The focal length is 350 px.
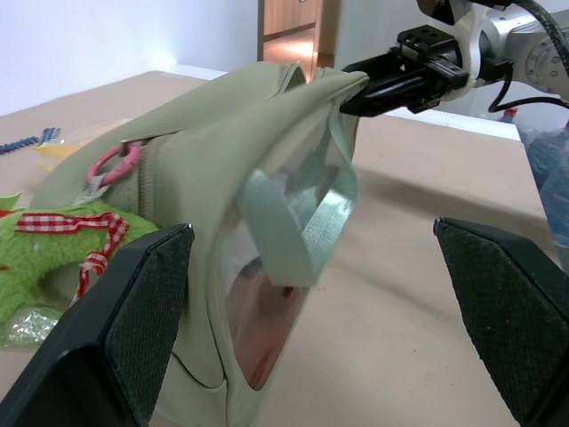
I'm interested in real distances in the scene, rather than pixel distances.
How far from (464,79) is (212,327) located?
24.6 cm

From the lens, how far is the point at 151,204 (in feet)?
0.383

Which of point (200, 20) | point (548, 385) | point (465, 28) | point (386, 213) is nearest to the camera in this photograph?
point (548, 385)

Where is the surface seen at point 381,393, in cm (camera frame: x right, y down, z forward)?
(6.0, 11.3, 21.9)

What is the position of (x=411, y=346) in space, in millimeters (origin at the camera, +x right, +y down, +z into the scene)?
(89, 95, 249)

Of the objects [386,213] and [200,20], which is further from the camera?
[200,20]

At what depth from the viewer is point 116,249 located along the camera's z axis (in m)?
0.108

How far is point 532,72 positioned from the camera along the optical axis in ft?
0.950

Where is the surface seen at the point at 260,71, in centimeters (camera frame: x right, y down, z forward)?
(-1.5, -8.6, 21.4)

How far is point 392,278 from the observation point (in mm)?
302

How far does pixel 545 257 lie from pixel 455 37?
26.1cm

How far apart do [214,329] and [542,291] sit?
9.1cm

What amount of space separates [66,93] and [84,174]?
0.639 metres

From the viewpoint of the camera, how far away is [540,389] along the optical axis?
0.062 meters

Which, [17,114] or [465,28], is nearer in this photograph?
[465,28]

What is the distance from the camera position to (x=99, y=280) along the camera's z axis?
6.8 cm

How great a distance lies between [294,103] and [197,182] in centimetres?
7.2

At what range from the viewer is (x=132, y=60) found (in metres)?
0.757

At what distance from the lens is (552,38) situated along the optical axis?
26.0cm

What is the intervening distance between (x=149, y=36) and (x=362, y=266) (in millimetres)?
744

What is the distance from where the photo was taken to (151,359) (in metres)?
0.071

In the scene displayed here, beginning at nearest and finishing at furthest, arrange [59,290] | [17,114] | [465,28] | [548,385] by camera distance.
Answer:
[548,385] < [59,290] < [465,28] < [17,114]

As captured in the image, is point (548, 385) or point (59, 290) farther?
point (59, 290)
